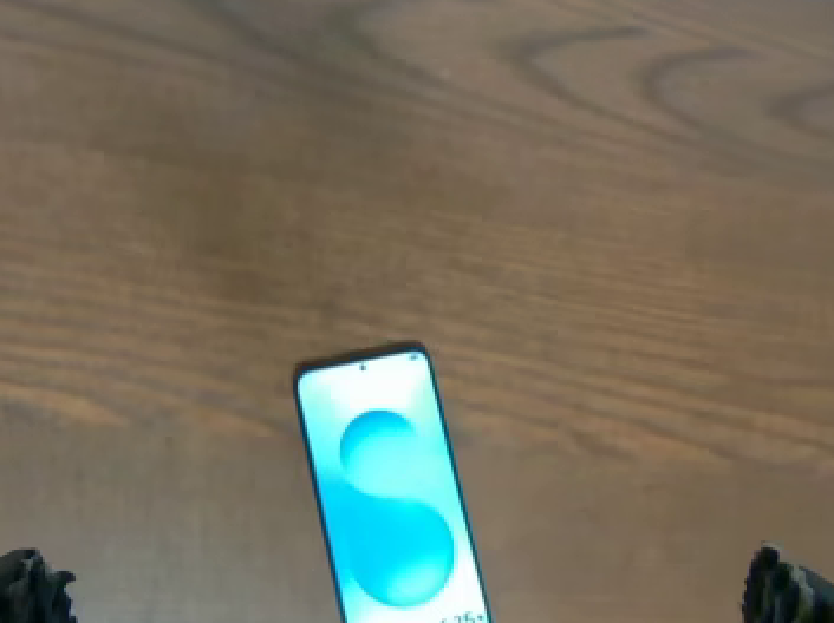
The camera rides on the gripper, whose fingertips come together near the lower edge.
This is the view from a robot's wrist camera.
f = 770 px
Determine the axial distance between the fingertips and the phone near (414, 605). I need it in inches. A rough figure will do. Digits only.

9

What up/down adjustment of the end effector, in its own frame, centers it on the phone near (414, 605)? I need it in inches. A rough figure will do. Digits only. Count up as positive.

-9

